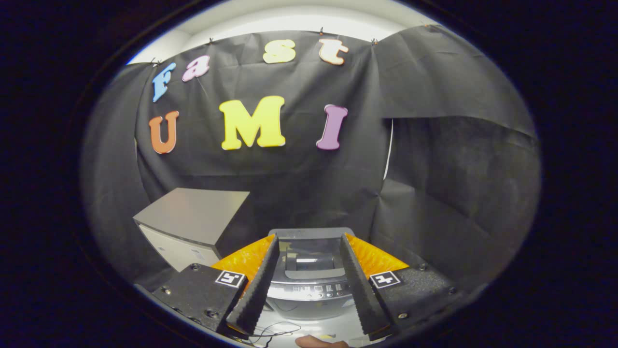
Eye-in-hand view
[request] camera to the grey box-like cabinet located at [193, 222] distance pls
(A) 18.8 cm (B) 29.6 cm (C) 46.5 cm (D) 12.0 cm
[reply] B
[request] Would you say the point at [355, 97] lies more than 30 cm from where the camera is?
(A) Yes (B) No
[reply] A
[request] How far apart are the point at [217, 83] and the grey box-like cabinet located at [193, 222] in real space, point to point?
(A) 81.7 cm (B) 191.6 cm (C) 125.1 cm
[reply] A
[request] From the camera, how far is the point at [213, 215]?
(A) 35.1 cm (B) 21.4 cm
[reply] A
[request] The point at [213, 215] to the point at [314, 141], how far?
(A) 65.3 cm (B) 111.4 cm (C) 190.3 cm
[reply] A
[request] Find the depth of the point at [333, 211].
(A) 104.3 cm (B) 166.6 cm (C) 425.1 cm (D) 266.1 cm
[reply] A
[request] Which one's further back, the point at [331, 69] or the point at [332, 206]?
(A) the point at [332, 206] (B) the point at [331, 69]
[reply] A
